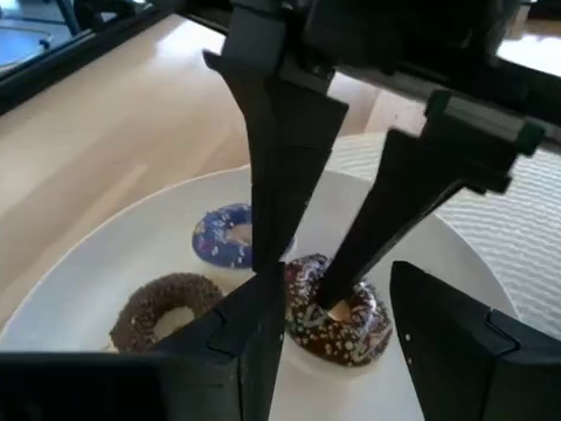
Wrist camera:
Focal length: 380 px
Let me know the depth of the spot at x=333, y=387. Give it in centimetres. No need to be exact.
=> Roughly 14 cm from the viewpoint.
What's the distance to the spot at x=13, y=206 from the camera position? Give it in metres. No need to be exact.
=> Around 0.24 m.
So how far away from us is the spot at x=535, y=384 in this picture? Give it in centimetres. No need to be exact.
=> Depth: 5 cm.
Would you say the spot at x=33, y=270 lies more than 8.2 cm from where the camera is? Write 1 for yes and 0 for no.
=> 1
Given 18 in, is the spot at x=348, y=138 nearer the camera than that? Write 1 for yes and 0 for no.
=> 1
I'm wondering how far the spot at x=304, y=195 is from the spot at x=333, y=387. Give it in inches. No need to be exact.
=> Around 3 in, point to point.
